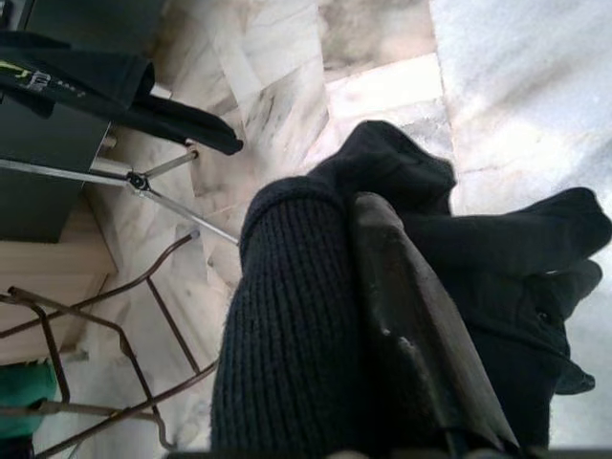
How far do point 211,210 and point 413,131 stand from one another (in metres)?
0.694

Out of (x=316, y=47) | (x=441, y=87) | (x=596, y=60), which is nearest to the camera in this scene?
(x=596, y=60)

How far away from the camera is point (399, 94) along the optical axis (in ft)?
2.926

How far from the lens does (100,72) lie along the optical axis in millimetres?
711

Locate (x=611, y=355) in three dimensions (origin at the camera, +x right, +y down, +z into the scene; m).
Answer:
(0.503, 0.219, 0.635)

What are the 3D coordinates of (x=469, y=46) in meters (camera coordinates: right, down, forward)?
(0.340, -0.372, 0.808)

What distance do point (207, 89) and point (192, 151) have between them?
0.753ft

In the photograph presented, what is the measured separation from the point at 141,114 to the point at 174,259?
0.628 m

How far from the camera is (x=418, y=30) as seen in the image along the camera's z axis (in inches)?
34.62

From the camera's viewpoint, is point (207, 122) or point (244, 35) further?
point (244, 35)

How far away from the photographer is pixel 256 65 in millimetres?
1193

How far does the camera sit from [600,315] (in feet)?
2.130

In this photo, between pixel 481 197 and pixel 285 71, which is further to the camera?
pixel 285 71

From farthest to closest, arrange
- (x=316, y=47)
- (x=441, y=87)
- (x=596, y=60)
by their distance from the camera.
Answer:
(x=316, y=47)
(x=441, y=87)
(x=596, y=60)

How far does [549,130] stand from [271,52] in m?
0.795

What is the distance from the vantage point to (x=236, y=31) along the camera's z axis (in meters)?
1.270

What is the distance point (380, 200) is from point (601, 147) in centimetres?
77.4

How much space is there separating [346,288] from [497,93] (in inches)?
33.06

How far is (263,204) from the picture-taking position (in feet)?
0.248

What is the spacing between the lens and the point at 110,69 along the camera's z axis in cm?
71.3

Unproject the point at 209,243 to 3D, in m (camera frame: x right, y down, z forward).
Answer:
(-0.314, 0.065, 1.240)

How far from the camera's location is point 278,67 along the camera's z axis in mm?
1135

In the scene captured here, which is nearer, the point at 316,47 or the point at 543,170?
the point at 543,170
